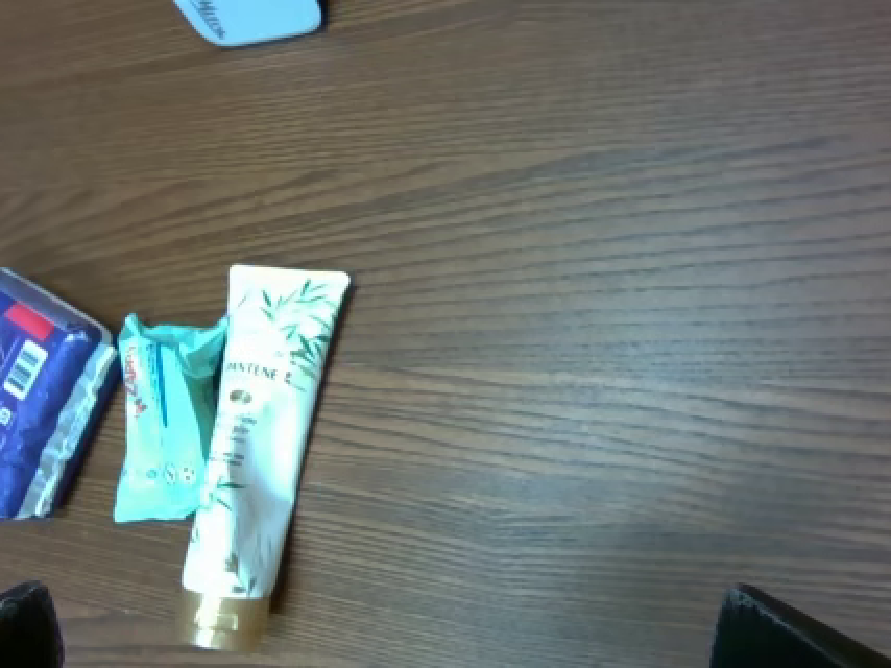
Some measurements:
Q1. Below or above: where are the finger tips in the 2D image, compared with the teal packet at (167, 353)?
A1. Below.

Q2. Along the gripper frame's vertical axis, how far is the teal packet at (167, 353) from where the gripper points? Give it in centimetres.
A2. Down: 8.4 centimetres.

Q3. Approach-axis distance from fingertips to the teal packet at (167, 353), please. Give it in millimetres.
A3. 293 millimetres.

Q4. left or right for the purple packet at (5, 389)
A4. Left.

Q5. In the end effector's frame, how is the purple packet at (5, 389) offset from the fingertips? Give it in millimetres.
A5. Left: 229 millimetres; down: 107 millimetres; forward: 292 millimetres.

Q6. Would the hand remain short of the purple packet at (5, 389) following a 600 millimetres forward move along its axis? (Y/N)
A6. N.

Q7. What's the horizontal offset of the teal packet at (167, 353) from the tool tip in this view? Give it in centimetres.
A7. Left: 12.7 centimetres.

